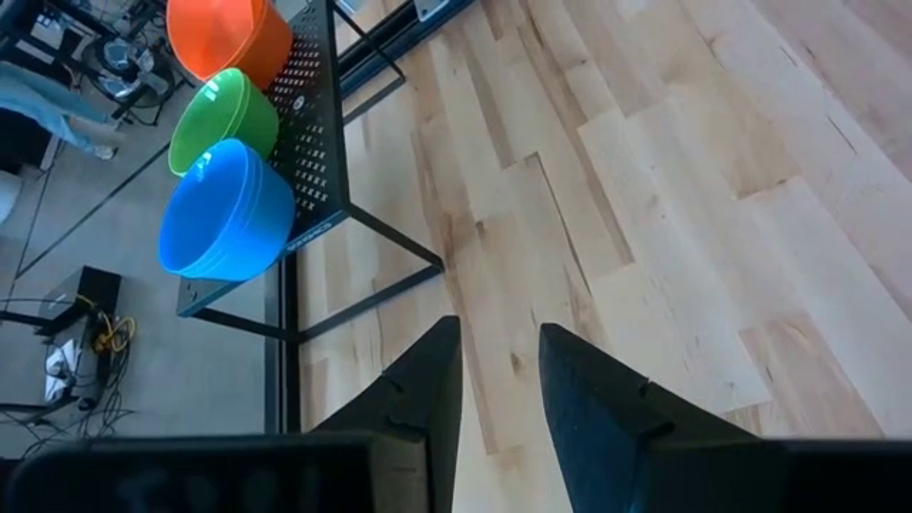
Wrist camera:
Which way should the blue bowl at (207,213) slide to reach the farther side edge of the photo, left or right?
=> right
Say someone nudges the blue bowl at (207,213) straight toward the middle of the picture. Would it slide left or right?
=> right
